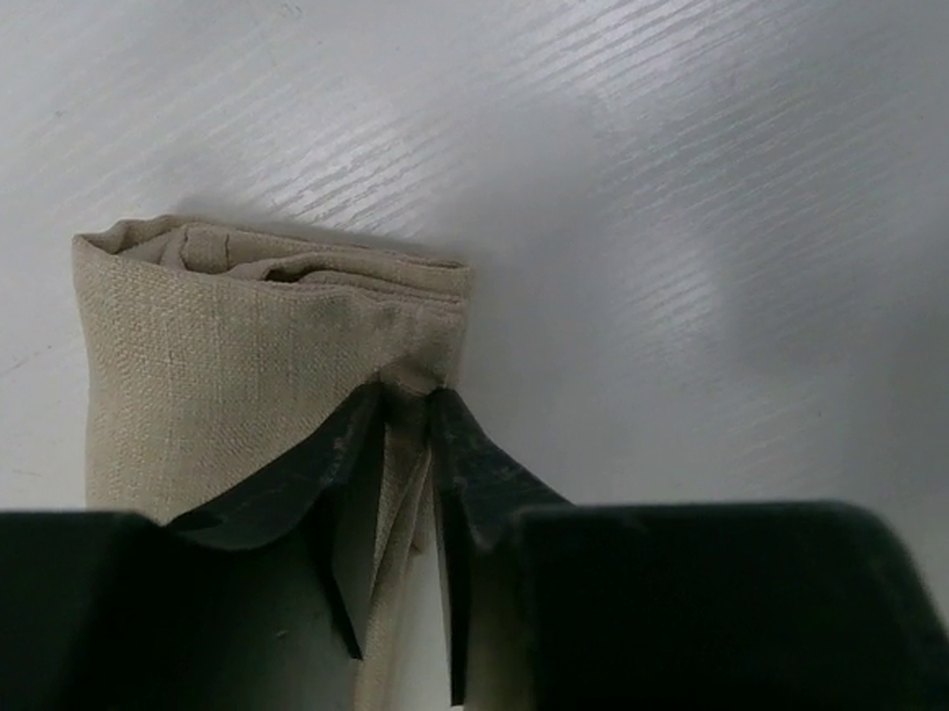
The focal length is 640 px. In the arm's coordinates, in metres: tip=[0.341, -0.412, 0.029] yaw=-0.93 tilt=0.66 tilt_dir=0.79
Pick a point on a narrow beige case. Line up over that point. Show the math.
Narrow beige case: pixel (232, 352)
Spot straight below the gripper: (405, 397)
Error right in the picture ≈ -0.036 m
Error up in the picture ≈ 0.013 m
Picture right, in the arm's axes = (cos(yaw), sin(yaw)) = (cos(-0.93), sin(-0.93)) = (0.598, -0.802)
Picture up, in the arm's axes = (-sin(yaw), cos(yaw)) = (0.802, 0.598)
Move = error right × picture right + error up × picture up = -0.036 × (0.598, -0.802) + 0.013 × (0.802, 0.598) = (-0.011, 0.037) m
New position = tip + move = (0.341, -0.412) + (-0.011, 0.037) = (0.330, -0.375) m
Length of the move = √((-0.011)² + 0.037²) = 0.039 m
Lined up to begin with (within 0.02 m)? 0.039 ≥ 0.02, so no
